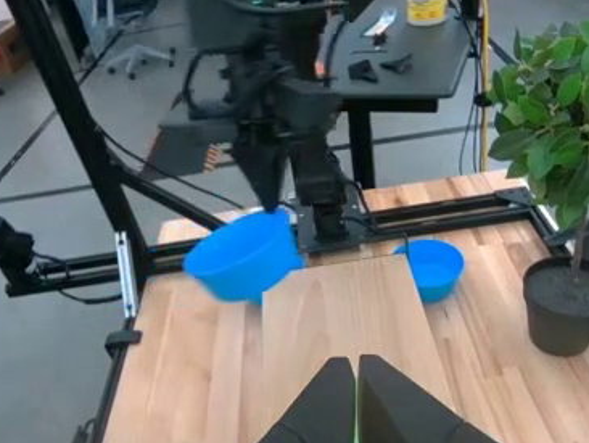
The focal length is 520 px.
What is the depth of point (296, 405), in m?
0.080
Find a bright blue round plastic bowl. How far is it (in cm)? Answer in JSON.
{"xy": [436, 260], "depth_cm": 85.0}
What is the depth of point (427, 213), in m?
0.993
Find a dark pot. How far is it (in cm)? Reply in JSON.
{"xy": [570, 306], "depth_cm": 67.4}
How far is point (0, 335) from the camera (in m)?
2.212
